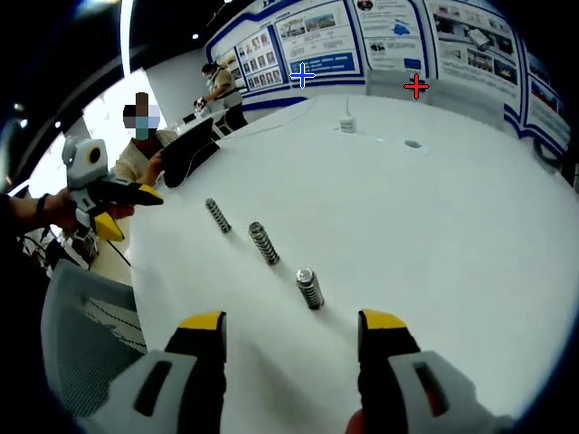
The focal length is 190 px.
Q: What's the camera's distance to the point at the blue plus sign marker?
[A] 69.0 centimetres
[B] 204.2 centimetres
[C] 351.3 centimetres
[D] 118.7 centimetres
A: B
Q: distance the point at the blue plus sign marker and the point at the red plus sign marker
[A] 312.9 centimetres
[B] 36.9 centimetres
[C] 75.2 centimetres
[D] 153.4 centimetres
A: D
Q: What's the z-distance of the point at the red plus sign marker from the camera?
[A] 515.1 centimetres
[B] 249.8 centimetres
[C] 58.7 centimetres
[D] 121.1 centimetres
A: D
